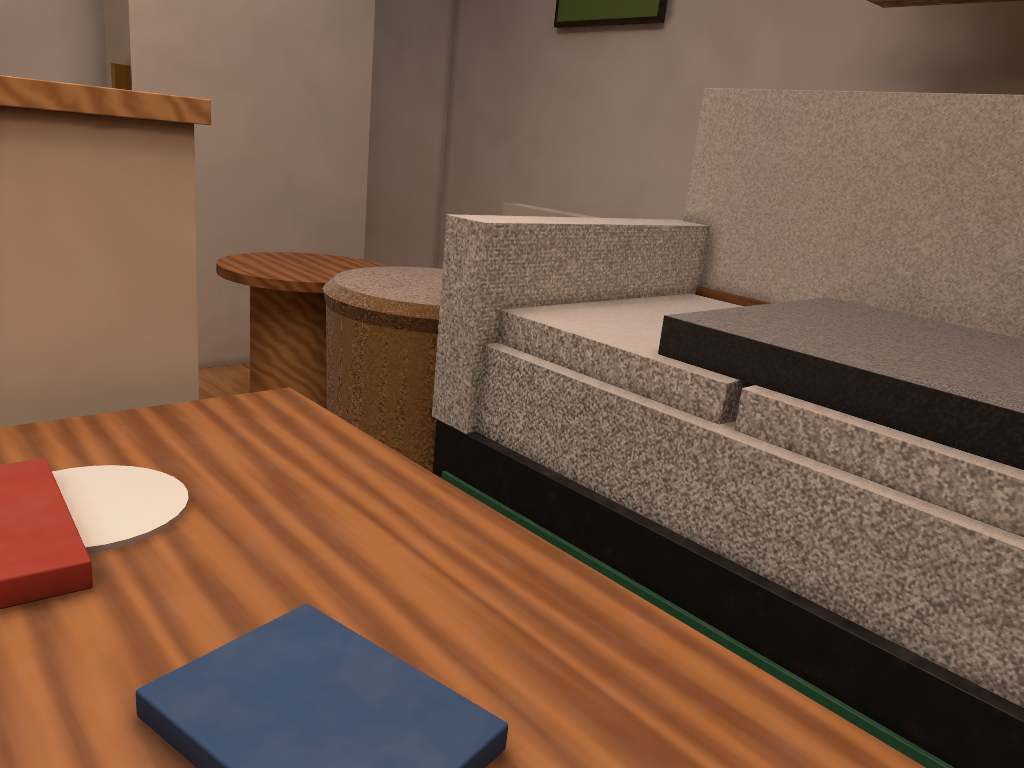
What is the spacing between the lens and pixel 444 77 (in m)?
4.028

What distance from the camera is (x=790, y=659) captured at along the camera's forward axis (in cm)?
130.1

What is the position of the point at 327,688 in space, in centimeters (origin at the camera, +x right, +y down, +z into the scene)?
(-14.9, 24.5, 63.2)

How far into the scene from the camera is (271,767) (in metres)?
0.549

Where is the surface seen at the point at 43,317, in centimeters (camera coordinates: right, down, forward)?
(-72.5, -10.3, 121.5)

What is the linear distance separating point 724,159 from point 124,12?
204.8 centimetres

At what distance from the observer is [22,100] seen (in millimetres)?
1103

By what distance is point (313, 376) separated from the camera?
8.123 ft

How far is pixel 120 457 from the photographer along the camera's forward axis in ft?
3.508

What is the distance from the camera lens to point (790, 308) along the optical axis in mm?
1764

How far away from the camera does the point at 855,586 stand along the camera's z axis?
4.045 feet

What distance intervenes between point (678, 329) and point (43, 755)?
1.214 m

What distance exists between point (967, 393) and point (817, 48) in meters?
1.883

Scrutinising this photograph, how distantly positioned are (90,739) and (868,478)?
109.7 centimetres

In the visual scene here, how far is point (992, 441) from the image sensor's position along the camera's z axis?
1136 mm

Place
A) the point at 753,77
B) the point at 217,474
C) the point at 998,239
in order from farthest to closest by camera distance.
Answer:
the point at 753,77 > the point at 998,239 > the point at 217,474

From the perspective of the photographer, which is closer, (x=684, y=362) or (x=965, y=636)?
(x=965, y=636)

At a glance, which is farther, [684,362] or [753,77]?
[753,77]

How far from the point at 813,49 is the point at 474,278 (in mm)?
1661

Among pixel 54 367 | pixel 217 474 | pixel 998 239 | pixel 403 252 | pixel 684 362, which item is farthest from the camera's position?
pixel 403 252

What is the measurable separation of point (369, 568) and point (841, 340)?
1025 millimetres

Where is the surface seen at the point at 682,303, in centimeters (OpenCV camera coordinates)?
(46.8, -22.1, 215.6)
